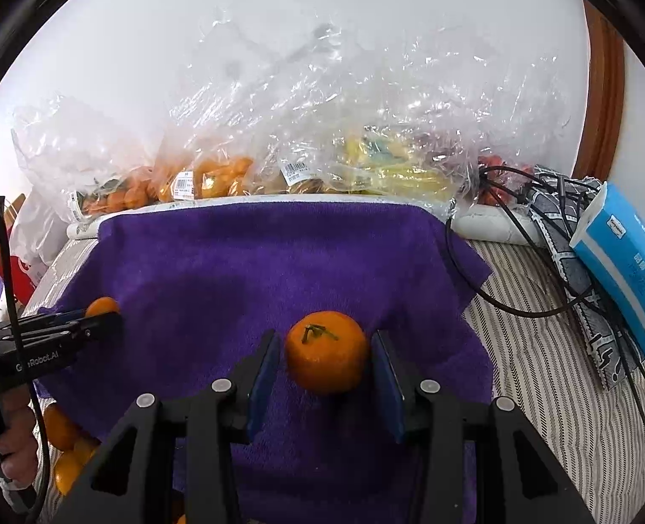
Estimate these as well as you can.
**Which object has the greater depth, the stemmed mandarin @ (327,352) or the purple towel @ (257,261)?**
purple towel

**I'm trying to figure out how much farther back point (178,164) is than point (541,184). Any idea? Answer in cm. No need to be exact.**
11

**Along the viewing direction, how far away is point (258,126)? Answer in cm. No need to be exact.**
28

**Tell me how far into the scene point (347,436) sits, measured from the camera. Answer in cm. No need to be exact.**
11

**Find the distance between point (352,47) and the camera. Answer in cm. No need to be exact.**
23

